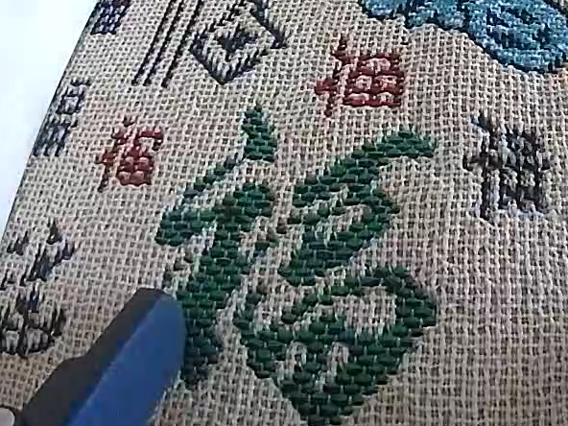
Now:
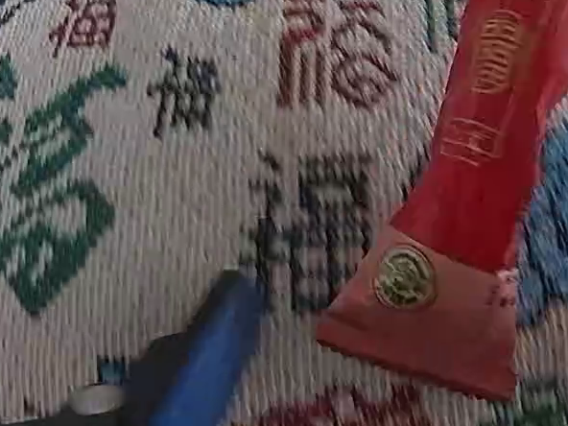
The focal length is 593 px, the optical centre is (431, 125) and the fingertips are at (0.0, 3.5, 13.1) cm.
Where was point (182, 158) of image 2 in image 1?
[520, 244]
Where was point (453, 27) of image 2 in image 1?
out of view
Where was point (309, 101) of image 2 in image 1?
out of view
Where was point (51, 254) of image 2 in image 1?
[346, 356]
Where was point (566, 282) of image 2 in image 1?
out of view
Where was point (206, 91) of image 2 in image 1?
[534, 167]
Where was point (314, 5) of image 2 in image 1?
out of view
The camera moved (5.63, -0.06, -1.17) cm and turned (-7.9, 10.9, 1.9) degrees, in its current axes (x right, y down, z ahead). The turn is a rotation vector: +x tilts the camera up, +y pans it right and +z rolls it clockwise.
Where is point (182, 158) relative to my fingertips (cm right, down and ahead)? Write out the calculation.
In image 1: (520, 244)
Lens distortion: too large to triangulate
Depth by eye ≈ 13.6 cm
Right of the camera ≈ -6.1 cm
Down from the camera ≈ 0.8 cm
Offset = (right, down, depth) - fingertips = (-6.1, 0.8, 13.6) - (0.0, 3.5, 13.1) = (-6.1, -2.7, 0.5) cm
Would closing now pinch that exact spot? no
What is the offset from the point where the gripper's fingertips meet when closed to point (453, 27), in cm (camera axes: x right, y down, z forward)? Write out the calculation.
In image 1: out of view, so can't triangulate
Depth by eye ≈ 16.7 cm
Right of the camera = (x - centre x) × depth / focal length = (453 - 431) × 16.7 / 593 = 0.6 cm
Down from the camera = (y - centre y) × depth / focal length = (27 - 125) × 16.7 / 593 = -2.8 cm
Offset = (right, down, depth) - fingertips = (0.6, -2.8, 16.7) - (0.0, 3.5, 13.1) = (0.6, -6.3, 3.6) cm
Would closing now pinch that exact spot? no
